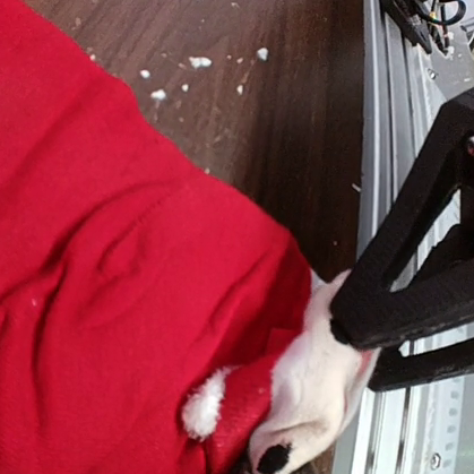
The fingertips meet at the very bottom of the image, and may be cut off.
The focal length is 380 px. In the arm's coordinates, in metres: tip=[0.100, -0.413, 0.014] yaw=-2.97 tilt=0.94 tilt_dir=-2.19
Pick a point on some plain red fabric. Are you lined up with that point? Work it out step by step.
Plain red fabric: at (83, 275)
Spot straight below the gripper: (255, 466)
Offset right in the image ≈ -0.050 m
Offset up in the image ≈ 0.048 m
Image right, in the arm's axes = (cos(yaw), sin(yaw)) = (cos(-2.97), sin(-2.97)) = (-0.985, -0.171)
Image up, in the arm's axes = (-sin(yaw), cos(yaw)) = (0.171, -0.985)
Move = offset right × image right + offset up × image up = -0.050 × (-0.985, -0.171) + 0.048 × (0.171, -0.985) = (0.057, -0.039) m
New position = tip + move = (0.100, -0.413) + (0.057, -0.039) = (0.157, -0.452) m
Distance to move = √(0.057² + (-0.039)²) = 0.069 m
Lined up (within 0.02 m)? 0.069 ≥ 0.02, so no
